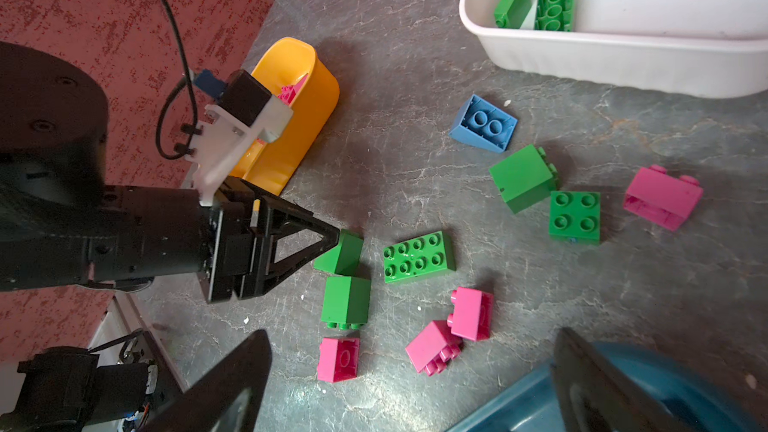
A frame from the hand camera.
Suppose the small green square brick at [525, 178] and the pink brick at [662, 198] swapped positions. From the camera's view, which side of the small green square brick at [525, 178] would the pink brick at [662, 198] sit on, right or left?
Left.
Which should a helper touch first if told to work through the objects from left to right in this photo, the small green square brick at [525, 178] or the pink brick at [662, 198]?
The small green square brick.
